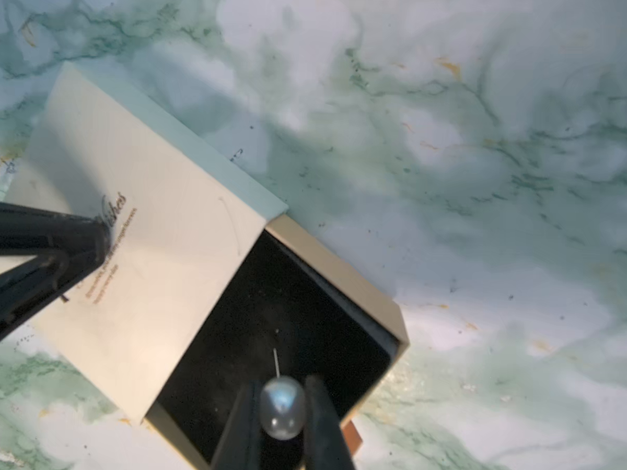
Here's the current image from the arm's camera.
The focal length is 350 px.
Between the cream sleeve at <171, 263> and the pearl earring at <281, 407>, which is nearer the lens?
the pearl earring

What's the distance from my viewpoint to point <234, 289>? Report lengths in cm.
12.4 cm

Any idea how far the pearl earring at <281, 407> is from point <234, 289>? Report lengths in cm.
4.3 cm

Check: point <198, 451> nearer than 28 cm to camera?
yep

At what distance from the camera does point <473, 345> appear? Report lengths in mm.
151 mm

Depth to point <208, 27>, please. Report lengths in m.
0.139 m

